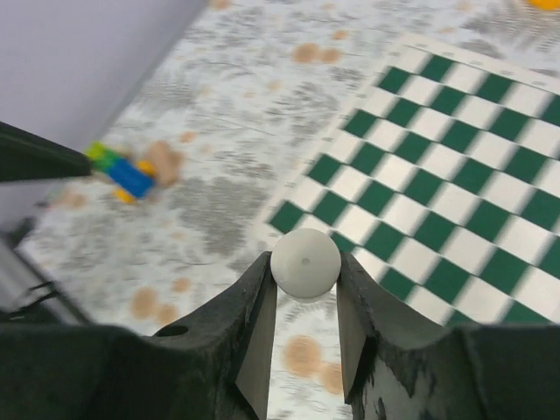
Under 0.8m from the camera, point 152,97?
Yes

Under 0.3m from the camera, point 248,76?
No

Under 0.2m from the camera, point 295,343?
No

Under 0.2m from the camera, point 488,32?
No

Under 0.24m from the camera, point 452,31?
No

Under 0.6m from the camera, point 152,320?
Yes

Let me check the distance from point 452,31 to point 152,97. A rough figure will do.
0.46m

